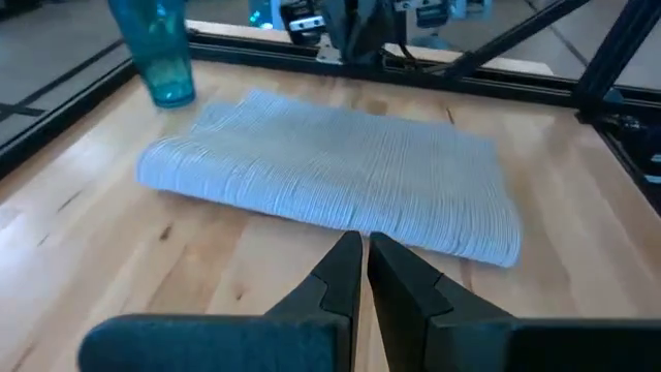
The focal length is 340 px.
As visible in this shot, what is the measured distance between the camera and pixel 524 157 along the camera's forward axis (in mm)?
450

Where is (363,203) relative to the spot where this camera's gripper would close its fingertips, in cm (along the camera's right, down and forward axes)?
(1.8, -0.6, 20.9)

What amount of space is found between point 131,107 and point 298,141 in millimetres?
254

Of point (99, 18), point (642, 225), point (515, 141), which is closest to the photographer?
point (642, 225)

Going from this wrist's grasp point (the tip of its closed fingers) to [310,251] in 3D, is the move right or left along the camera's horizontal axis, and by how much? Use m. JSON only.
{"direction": "left", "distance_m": 0.032}

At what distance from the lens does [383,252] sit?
3.46 inches

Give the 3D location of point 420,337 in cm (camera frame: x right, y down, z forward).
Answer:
(1.6, 2.7, 6.1)

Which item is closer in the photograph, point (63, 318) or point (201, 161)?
point (63, 318)

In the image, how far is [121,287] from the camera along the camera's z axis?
0.923ft

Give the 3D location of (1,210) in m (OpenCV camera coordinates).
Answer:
(-0.334, 0.021, 0.334)

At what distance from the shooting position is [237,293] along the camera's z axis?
283mm

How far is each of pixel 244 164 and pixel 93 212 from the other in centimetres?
16.2

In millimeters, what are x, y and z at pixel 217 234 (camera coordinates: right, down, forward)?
(-113, 44, 325)

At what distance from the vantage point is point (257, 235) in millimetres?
327

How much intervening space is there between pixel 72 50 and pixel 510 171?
3.160 m

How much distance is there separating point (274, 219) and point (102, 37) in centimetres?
318.9

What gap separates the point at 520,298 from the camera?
29.6 cm

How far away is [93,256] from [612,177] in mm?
604

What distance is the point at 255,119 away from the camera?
1.542 feet

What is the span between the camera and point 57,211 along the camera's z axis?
33.6 cm

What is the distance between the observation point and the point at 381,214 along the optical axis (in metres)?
0.315

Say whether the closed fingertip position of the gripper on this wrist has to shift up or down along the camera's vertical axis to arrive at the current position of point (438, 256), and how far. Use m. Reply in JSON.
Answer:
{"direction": "down", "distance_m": 0.046}

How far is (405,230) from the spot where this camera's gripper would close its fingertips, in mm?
211

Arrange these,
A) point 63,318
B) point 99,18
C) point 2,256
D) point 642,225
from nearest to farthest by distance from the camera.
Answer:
point 63,318 → point 2,256 → point 642,225 → point 99,18

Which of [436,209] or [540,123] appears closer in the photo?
[436,209]

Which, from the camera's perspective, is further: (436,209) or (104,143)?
(104,143)

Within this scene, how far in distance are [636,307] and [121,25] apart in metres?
0.631
